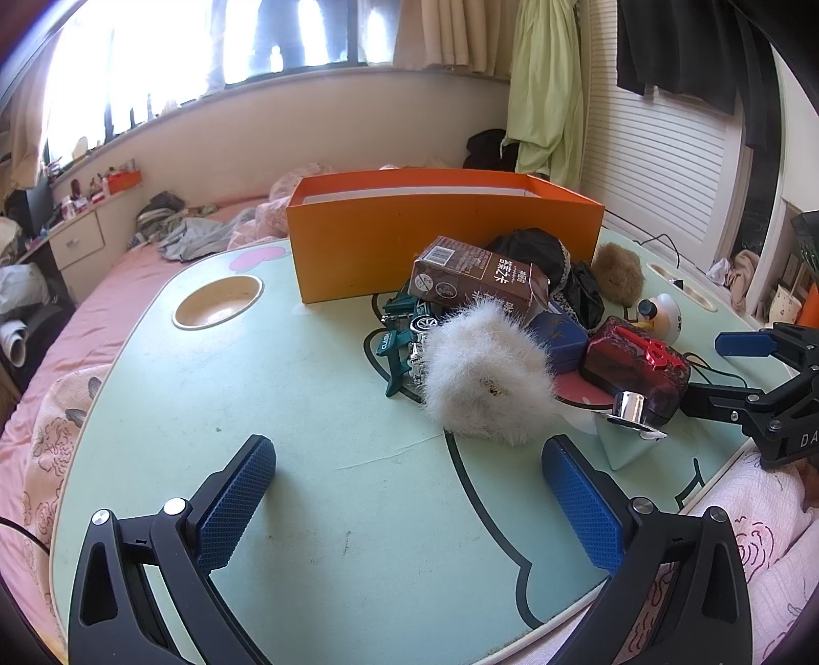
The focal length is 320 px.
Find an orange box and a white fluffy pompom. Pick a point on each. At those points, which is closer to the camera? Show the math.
Orange box: pixel (359, 227), depth ~ 17.7 cm
White fluffy pompom: pixel (487, 384), depth ~ 10.4 cm
Depths: 10.4 < 17.7
Closer to the camera: white fluffy pompom
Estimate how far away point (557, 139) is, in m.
0.757
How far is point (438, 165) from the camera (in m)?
1.212
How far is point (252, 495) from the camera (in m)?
0.086
